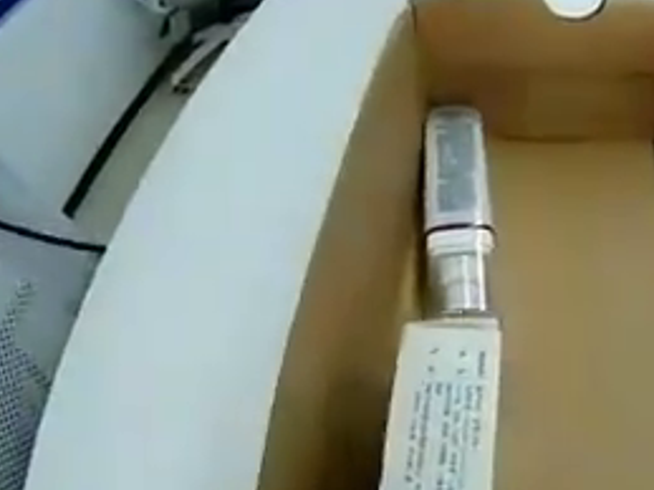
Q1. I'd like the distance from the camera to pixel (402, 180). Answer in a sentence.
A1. Relative to the camera, pixel (402, 180) sits at a depth of 22.3 cm.

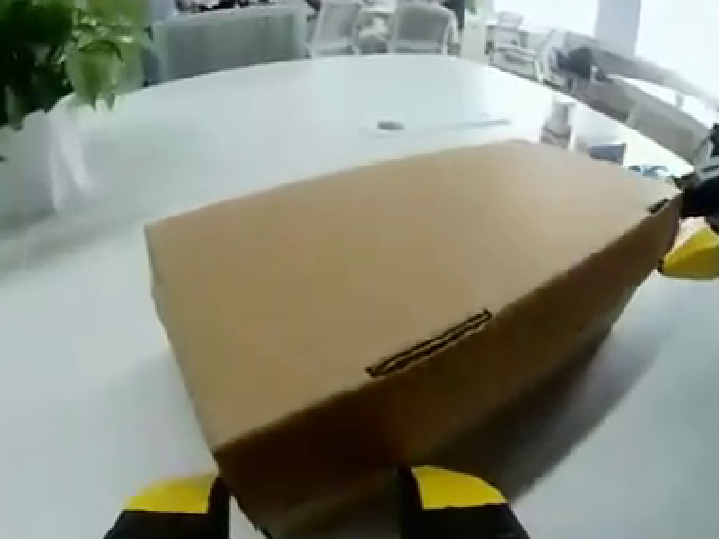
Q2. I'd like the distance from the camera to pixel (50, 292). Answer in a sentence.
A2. Relative to the camera, pixel (50, 292) sits at a depth of 26.8 cm.

